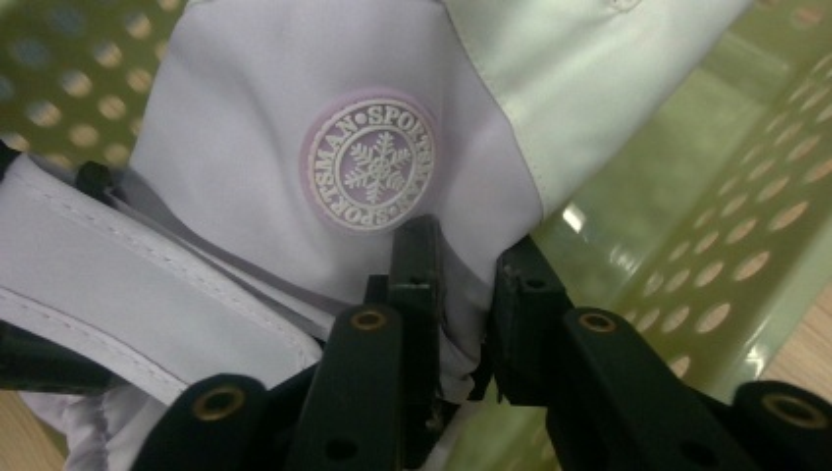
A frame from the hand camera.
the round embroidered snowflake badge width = 26 mm.
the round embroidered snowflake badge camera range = 84 mm.
